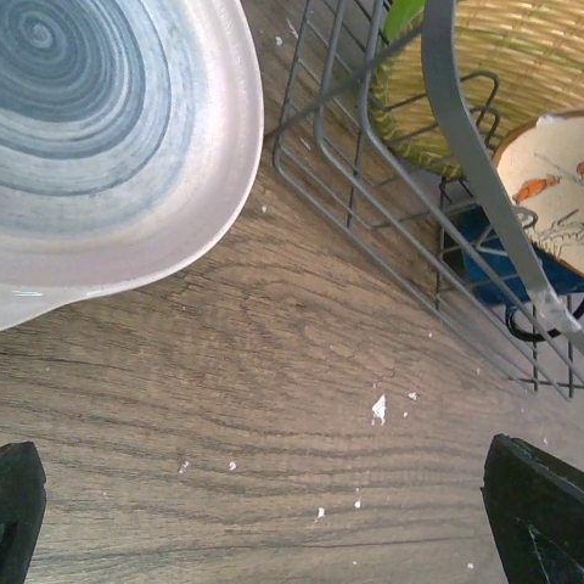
> On the wrist camera, does the arm need to shift up or down to be pointed dead at the white spiral dish @ <24, 147>?
up
> How far off is the white spiral dish @ <24, 147> from whoever took this picture?
15.5 cm
> The white spiral dish @ <24, 147>, left of the hand or right of it?
left
